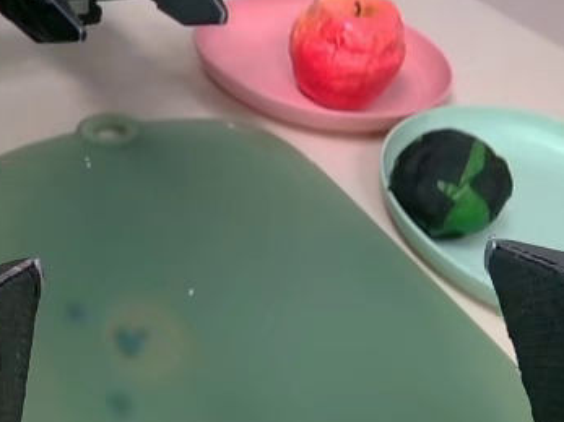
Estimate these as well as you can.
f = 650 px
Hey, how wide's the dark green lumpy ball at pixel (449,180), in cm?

6.1

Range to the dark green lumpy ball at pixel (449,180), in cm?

32.2

